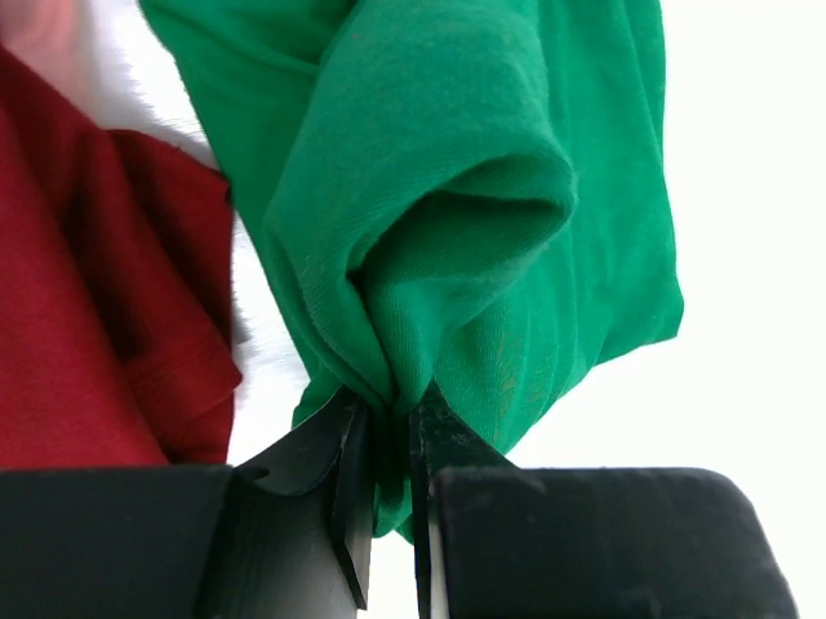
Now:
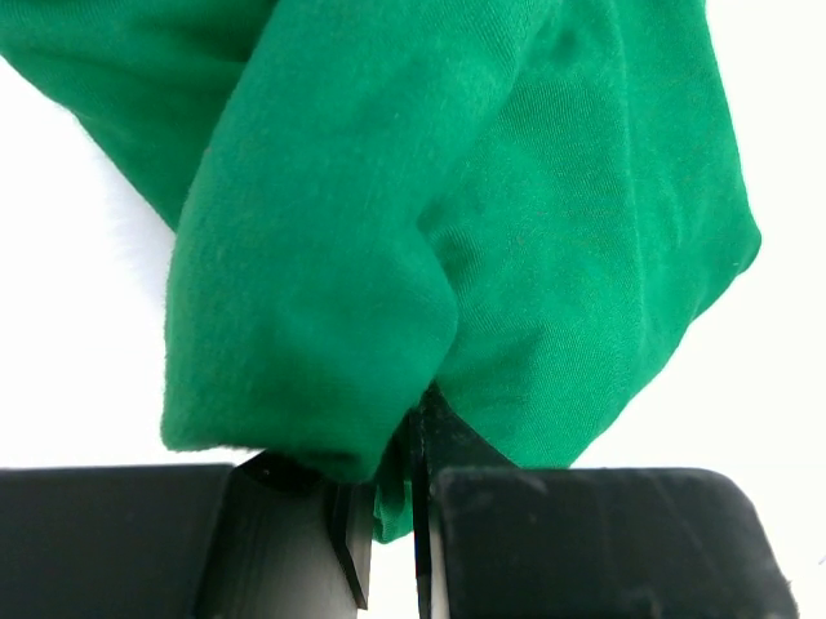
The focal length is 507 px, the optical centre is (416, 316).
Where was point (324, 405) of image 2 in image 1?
moved
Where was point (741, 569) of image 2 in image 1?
on the gripper
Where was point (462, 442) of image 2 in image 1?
on the gripper
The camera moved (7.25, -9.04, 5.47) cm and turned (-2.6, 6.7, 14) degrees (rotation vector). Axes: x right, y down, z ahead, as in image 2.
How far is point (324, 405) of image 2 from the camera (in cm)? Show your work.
In image 1: it moved, so can't triangulate
Depth ≈ 8.3 cm
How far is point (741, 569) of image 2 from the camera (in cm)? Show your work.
In image 1: it moves with the camera, so can't triangulate
Depth ≈ 3.0 cm
